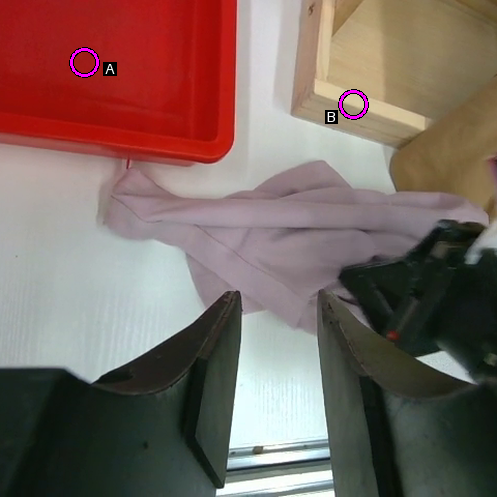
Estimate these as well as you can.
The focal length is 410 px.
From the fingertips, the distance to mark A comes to thirty-two centimetres.
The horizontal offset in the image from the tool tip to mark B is seven centimetres to the right.
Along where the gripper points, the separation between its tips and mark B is twenty-eight centimetres.
